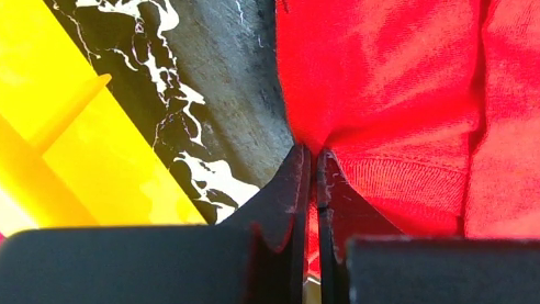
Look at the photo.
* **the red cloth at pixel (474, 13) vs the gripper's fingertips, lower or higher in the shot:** higher
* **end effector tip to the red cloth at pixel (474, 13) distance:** 7 cm
